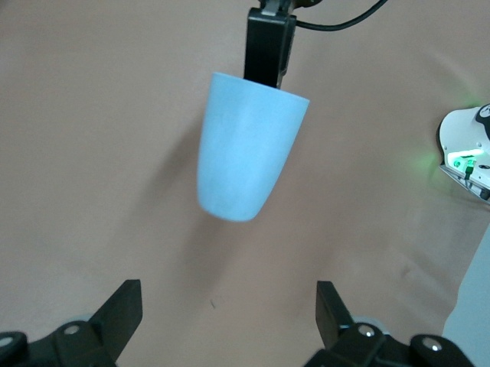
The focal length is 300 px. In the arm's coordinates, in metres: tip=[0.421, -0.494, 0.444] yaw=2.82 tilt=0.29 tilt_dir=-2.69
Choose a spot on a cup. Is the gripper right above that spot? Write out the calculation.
Cup: at (253, 118)
Where the gripper would land: (196, 243)
Error right in the picture ≈ 0.038 m
Error up in the picture ≈ 0.138 m
Picture right, in the arm's axes = (cos(yaw), sin(yaw)) = (cos(2.82), sin(2.82)) = (-0.949, 0.316)
Picture up, in the arm's axes = (-sin(yaw), cos(yaw)) = (-0.316, -0.949)
Move = error right × picture right + error up × picture up = 0.038 × (-0.949, 0.316) + 0.138 × (-0.316, -0.949) = (-0.080, -0.119) m
New position = tip + move = (0.421, -0.494) + (-0.080, -0.119) = (0.341, -0.613) m
Length of the move = √((-0.080)² + (-0.119)²) = 0.143 m
Lined up (within 0.02 m)? 0.143 ≥ 0.02, so no
